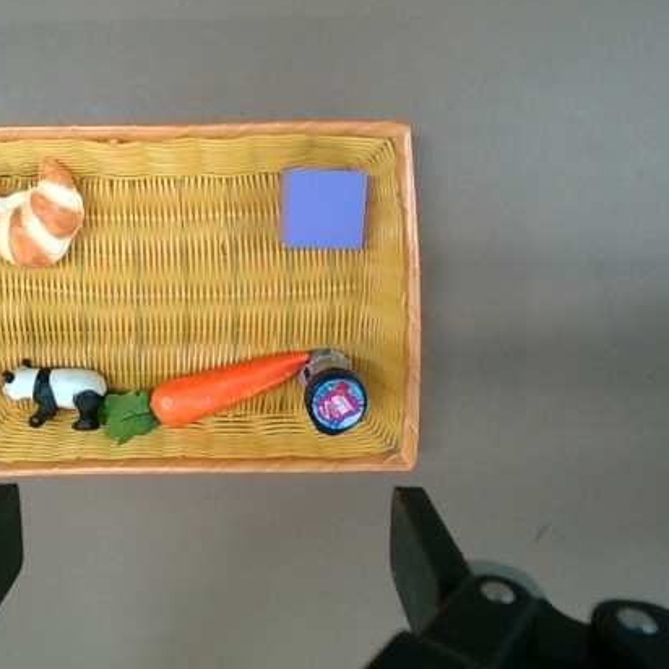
1. How far is the basket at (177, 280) displaced sideways from the gripper fingers? Round it. Spell it out.
five centimetres left
2. How far does the arm still need to advance before the fingertips are even with the basket? Round it. Spell it out.
forty centimetres
3. How far is the basket from the tool's pointing line, up or down, in the wrist camera image? Round it. Spell it out.
three centimetres up
